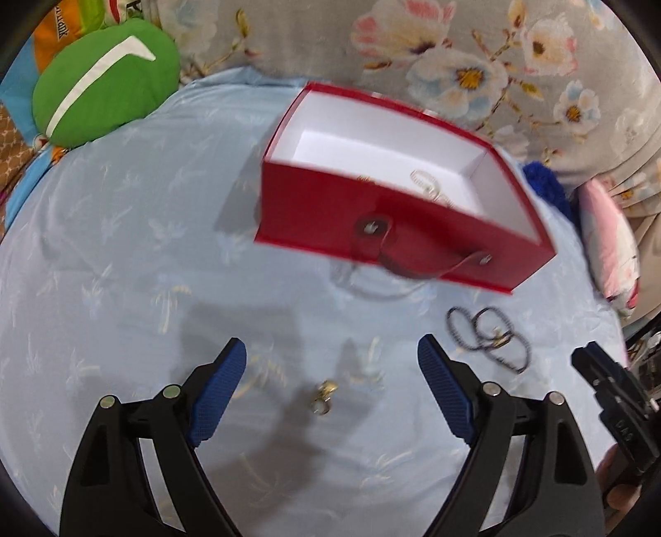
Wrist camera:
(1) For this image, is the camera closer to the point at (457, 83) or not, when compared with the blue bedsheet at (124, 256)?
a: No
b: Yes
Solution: a
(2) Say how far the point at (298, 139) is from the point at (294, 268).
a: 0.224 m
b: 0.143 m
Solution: a
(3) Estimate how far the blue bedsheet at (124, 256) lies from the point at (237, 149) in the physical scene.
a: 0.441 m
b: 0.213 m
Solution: b
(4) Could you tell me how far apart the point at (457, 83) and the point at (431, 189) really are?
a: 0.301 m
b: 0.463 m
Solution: a
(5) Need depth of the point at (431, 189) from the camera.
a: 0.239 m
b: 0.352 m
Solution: b
